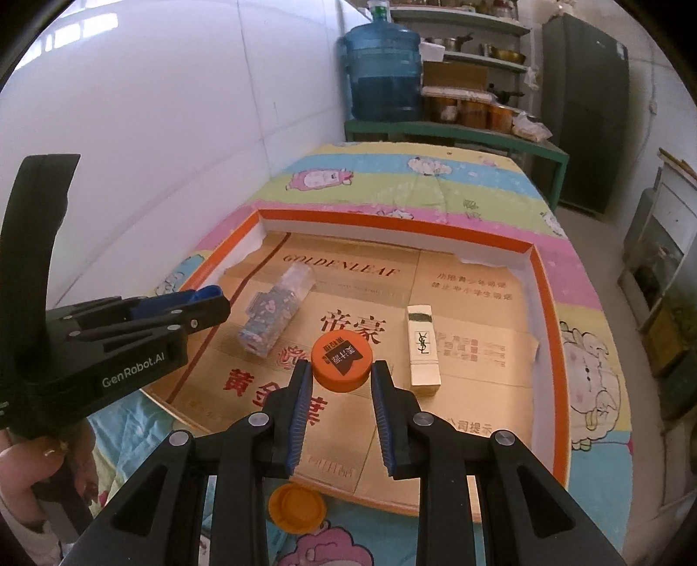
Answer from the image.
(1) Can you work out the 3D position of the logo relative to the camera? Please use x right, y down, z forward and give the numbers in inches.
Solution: (2.0, 1.2, 6.3)
